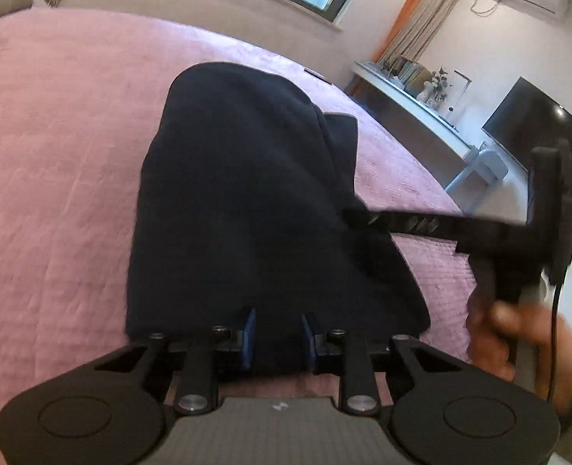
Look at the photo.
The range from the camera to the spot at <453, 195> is 1.81 m.
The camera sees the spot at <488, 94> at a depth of 1.55 m.
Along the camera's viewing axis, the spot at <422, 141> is 2.05 m out.
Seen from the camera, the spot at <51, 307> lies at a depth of 0.13 m.
